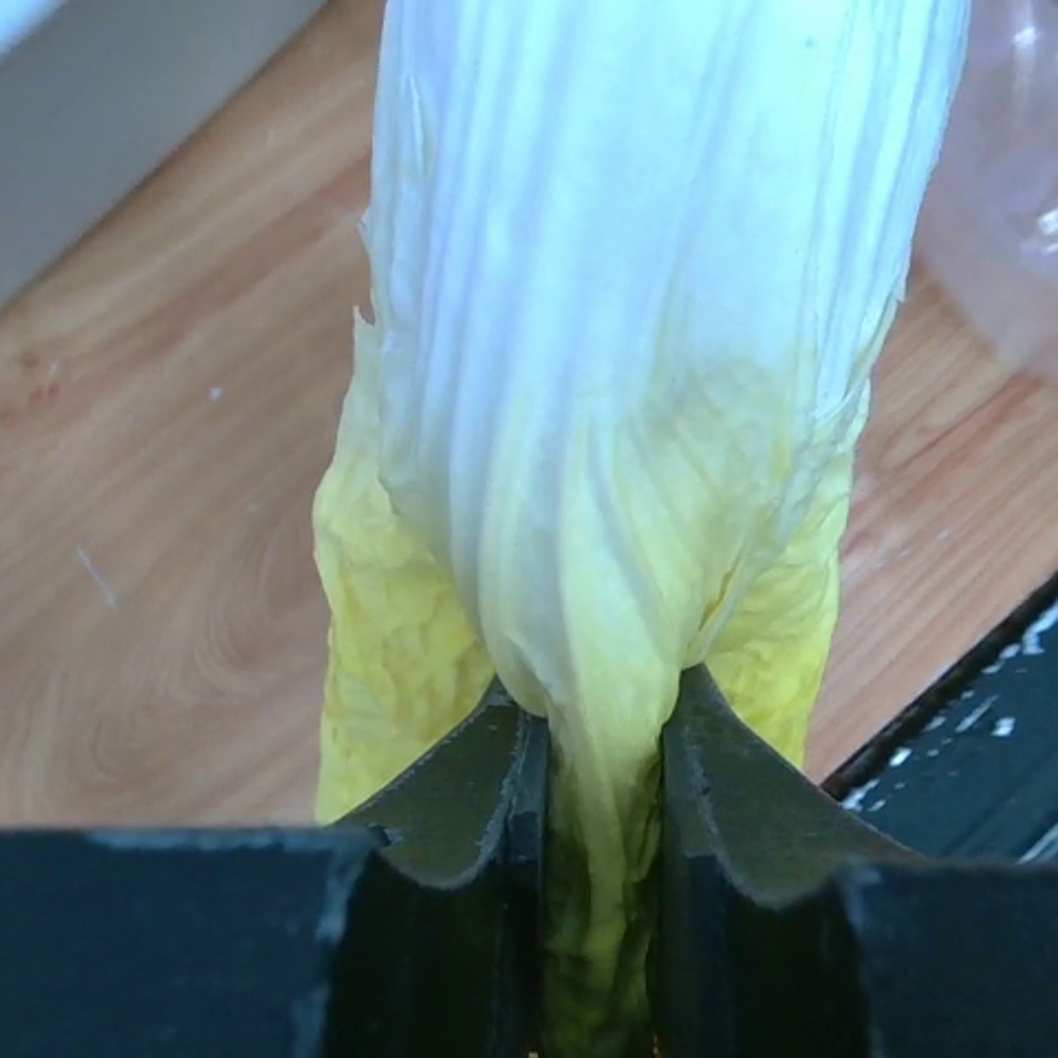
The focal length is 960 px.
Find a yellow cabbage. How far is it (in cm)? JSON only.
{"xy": [657, 159], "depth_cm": 9.6}
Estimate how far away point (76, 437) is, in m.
0.307
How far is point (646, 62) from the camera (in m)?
0.095
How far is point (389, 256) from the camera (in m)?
0.113
